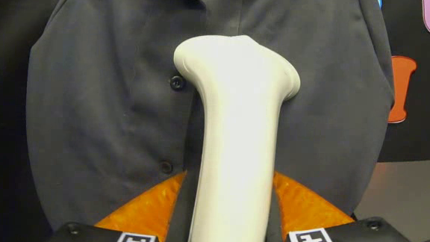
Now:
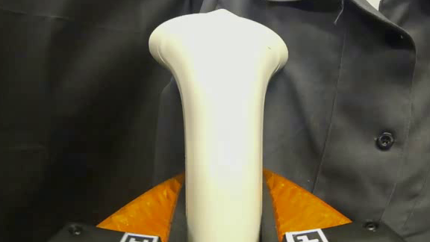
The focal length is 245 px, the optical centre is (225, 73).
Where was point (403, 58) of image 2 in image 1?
[196, 17]
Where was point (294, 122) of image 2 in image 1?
[110, 67]
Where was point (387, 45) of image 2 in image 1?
[186, 7]
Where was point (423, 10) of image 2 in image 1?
out of view
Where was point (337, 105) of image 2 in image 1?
[139, 53]
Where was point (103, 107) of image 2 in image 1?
[14, 80]
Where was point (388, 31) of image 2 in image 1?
out of view
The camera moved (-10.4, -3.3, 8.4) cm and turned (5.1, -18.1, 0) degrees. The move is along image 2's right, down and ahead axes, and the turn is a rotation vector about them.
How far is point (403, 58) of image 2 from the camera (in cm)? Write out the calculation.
In image 1: (196, 17)
Lens distortion: too large to triangulate
Depth by eye ≈ 17.1 cm
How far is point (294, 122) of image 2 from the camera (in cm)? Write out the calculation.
In image 1: (110, 67)
Lens distortion: too large to triangulate
Depth by eye ≈ 20.4 cm
